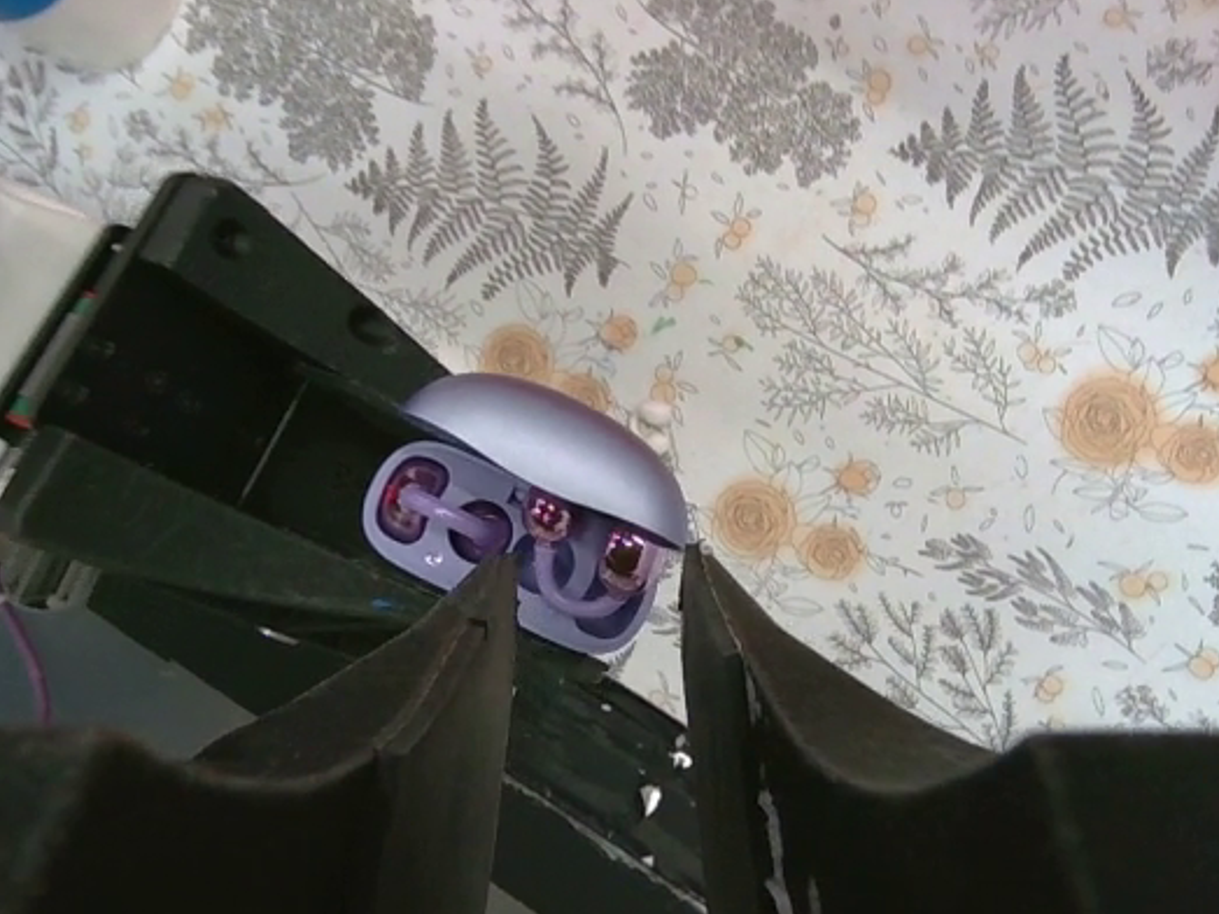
> Edge to edge, how wide is the lid at (567,448) in cm?
1.8cm.
> what is distance of the glossy lavender charging case to the camera
(Unit: cm)
17.1cm.
> What is the longest dimension of the lid at (567,448) in cm?
5.3cm.
